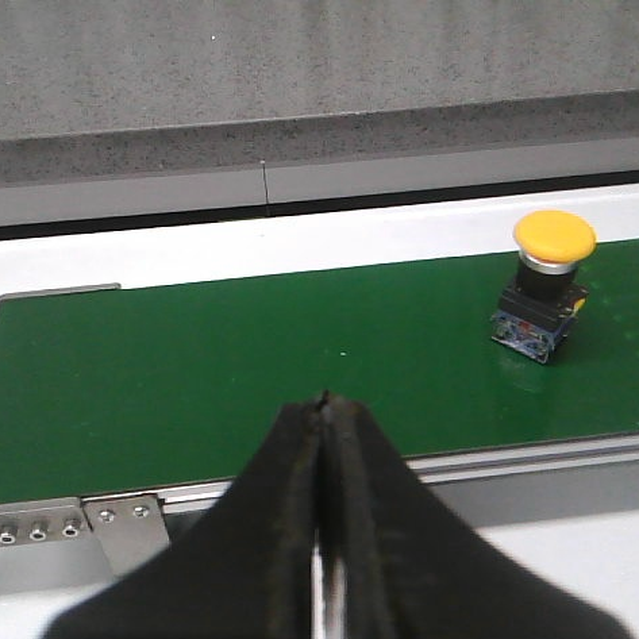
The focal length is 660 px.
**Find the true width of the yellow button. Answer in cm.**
around 3.7 centimeters

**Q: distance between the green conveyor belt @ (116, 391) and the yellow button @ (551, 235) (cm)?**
around 23.9 centimeters

